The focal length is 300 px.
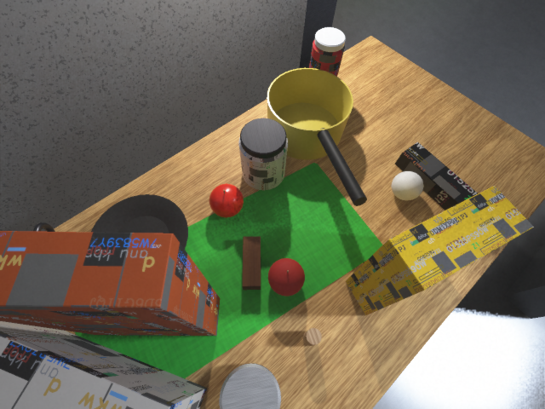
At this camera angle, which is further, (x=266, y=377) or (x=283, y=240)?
(x=283, y=240)

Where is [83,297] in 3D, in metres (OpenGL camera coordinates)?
(-0.138, -0.068, -0.219)

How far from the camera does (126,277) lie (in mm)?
227

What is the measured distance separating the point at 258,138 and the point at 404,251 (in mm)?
295

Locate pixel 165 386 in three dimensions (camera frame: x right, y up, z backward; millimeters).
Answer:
(-123, -209, -346)

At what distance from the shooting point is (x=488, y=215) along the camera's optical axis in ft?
1.174

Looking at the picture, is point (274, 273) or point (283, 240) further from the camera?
point (283, 240)

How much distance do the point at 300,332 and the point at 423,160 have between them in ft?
1.328

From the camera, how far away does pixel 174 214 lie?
1.824 ft

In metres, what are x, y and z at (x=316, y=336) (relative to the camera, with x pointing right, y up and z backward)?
(0.064, -0.193, -0.441)

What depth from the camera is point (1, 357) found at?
285mm

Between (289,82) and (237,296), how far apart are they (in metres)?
0.451

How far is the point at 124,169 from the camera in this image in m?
0.930

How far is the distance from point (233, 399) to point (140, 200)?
1.213 ft

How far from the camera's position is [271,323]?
1.604 ft

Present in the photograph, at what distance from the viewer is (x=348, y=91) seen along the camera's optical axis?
1.986ft

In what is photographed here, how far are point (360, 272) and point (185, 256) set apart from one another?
275 mm

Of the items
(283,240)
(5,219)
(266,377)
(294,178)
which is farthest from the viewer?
(5,219)

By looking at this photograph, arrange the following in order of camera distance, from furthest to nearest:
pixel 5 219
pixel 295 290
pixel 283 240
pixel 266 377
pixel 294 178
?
pixel 5 219 > pixel 294 178 > pixel 283 240 > pixel 295 290 > pixel 266 377

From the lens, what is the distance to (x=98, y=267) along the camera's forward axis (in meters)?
0.230

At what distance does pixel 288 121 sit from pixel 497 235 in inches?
18.18

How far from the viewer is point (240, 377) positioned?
423 mm

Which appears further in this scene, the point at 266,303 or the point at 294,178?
the point at 294,178
